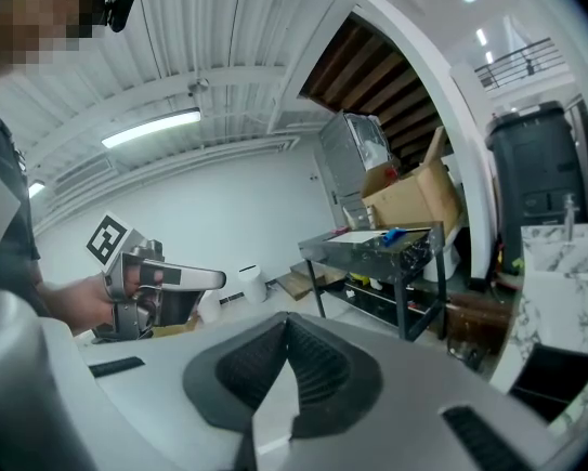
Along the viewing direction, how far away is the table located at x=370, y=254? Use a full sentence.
Looking through the camera, the table located at x=370, y=254 is about 70.3 cm away.
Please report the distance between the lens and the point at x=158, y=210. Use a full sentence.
The point at x=158, y=210 sits 223.8 cm from the camera.
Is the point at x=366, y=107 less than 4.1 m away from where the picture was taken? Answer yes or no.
Yes
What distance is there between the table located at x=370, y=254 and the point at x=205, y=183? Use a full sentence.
The distance of the table located at x=370, y=254 from the point at x=205, y=183 is about 284.3 cm.
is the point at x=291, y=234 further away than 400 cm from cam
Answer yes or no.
No
